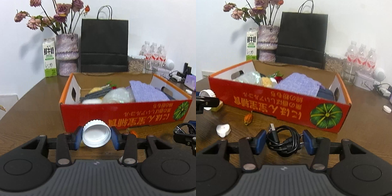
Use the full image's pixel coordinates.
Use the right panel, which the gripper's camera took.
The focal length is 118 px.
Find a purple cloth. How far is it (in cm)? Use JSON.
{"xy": [298, 84], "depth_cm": 29.2}
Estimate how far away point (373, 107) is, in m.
0.33
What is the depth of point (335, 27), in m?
0.52
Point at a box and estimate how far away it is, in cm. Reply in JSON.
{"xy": [284, 104], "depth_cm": 21.7}
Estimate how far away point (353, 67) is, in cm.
50.5
